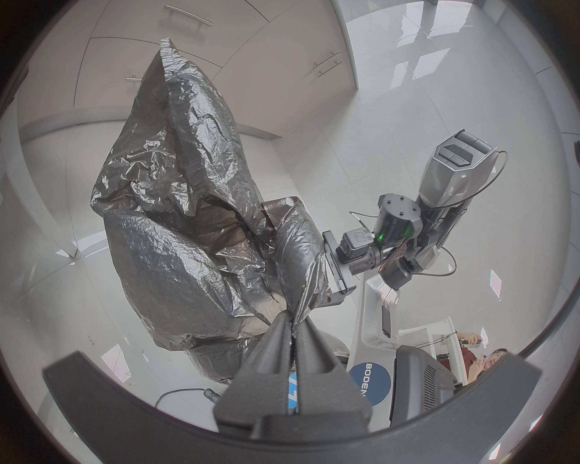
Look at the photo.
the point at <421, 312> depth value ... 1097 mm
the point at <386, 145> depth (from camera) ... 842 mm
the point at <376, 197> depth value ... 987 mm
sensor-to-point at <358, 327> distance ... 275 mm
the point at <421, 152> z-depth ... 746 mm
dist the point at <421, 152> to the point at <269, 180> ... 1010 mm
